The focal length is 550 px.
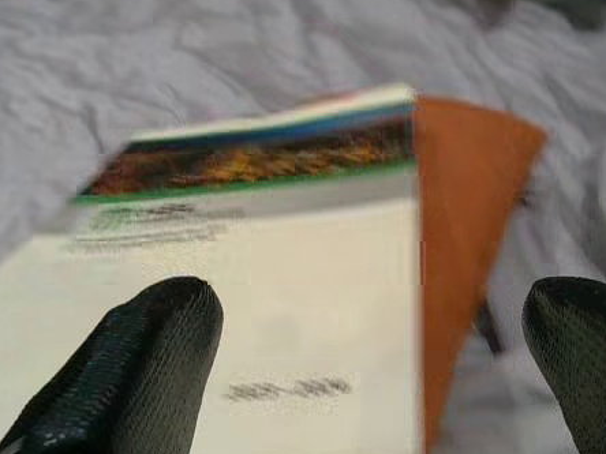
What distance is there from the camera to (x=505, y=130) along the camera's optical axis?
0.401 metres

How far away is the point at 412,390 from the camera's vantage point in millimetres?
153

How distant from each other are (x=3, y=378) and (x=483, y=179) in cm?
26.9

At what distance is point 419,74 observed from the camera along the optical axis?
2.151 ft

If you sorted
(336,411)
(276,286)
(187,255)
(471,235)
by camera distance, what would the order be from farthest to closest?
(471,235), (187,255), (276,286), (336,411)

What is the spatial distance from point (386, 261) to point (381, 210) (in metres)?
0.041

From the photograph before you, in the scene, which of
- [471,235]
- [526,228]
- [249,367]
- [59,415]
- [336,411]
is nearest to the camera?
[59,415]

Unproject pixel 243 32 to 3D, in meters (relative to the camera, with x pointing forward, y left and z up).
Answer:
(0.760, 0.077, 0.259)

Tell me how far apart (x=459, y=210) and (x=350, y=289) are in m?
0.124

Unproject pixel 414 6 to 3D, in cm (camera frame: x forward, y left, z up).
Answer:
(79.7, -16.0, 31.4)

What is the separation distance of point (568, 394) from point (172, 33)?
77.3cm

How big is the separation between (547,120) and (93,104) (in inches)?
19.40

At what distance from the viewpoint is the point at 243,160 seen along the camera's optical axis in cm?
32.9

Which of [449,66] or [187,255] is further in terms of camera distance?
[449,66]

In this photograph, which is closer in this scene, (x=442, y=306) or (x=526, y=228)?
(x=442, y=306)

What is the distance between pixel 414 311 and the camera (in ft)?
0.601

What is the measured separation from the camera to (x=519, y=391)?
24.0 centimetres

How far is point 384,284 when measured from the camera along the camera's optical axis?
0.200 meters

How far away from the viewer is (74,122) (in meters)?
0.615

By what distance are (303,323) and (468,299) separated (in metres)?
0.117

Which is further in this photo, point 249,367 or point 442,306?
point 442,306

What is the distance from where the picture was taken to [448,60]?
67.5cm

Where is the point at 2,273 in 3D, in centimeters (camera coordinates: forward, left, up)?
(25.7, 13.5, -2.1)
